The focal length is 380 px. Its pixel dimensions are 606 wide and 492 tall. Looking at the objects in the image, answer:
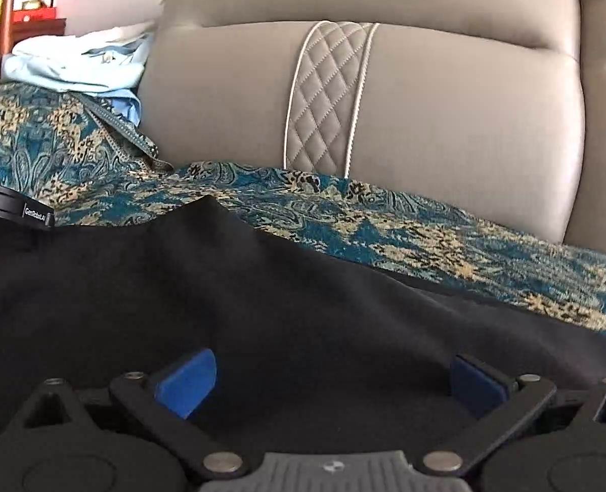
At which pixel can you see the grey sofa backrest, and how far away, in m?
(440, 118), 0.403 m

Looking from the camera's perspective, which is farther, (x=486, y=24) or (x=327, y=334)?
(x=486, y=24)

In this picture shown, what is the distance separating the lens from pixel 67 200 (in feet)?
1.35

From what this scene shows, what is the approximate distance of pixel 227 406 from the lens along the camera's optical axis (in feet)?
0.44

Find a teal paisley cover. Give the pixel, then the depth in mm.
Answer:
(440, 239), 297 mm

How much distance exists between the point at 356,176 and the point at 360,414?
354 millimetres

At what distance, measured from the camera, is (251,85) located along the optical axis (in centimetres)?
47.4

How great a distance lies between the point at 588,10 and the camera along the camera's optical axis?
0.35m

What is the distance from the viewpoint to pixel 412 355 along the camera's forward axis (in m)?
0.15

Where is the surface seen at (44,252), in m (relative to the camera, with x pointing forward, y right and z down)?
(0.215, -0.179, 0.002)

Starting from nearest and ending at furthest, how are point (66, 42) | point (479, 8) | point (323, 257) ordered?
point (323, 257) < point (479, 8) < point (66, 42)

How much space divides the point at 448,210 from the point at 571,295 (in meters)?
0.20

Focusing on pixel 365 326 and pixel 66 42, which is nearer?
pixel 365 326

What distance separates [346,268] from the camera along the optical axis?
192 millimetres

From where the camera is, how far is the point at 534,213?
39.4 cm

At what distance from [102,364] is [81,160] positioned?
42.6 cm

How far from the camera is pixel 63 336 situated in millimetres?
157

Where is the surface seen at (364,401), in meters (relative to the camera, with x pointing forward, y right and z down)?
(0.132, 0.023, 0.058)

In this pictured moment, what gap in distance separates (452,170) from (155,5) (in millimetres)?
948
